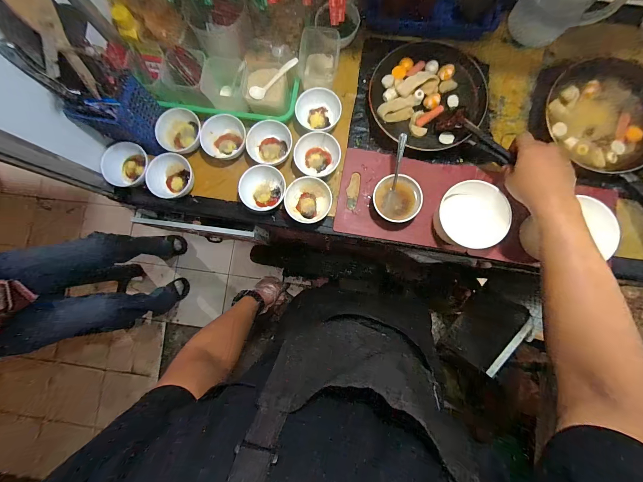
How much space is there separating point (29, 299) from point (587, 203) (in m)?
1.515

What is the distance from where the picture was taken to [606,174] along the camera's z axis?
0.549 metres

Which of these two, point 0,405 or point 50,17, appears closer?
point 50,17

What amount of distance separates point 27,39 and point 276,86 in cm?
36.8

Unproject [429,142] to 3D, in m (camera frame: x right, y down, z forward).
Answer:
(0.228, -0.207, 0.584)

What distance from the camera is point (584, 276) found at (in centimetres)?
35.5

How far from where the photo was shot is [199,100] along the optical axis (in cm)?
66.1

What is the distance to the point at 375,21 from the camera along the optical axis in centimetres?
59.0

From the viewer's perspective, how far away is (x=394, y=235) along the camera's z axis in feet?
1.890

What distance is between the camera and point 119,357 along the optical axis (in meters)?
1.359

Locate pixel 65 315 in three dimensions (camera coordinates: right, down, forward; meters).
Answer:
(-0.997, 0.288, 1.077)

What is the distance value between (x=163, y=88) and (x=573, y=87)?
33.40 inches

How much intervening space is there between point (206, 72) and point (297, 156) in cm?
25.2

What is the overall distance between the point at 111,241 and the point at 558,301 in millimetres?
1498

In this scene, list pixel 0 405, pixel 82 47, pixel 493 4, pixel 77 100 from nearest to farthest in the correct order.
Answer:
pixel 82 47 < pixel 77 100 < pixel 493 4 < pixel 0 405

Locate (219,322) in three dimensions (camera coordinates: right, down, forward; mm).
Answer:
(-202, 160, 548)

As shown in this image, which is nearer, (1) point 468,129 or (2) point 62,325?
(1) point 468,129

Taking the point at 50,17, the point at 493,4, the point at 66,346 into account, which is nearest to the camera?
the point at 50,17

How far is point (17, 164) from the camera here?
46.2cm

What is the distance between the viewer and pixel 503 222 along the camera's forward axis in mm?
503

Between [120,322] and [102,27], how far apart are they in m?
1.241

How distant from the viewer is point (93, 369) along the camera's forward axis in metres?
1.257

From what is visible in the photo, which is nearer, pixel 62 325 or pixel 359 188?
pixel 359 188
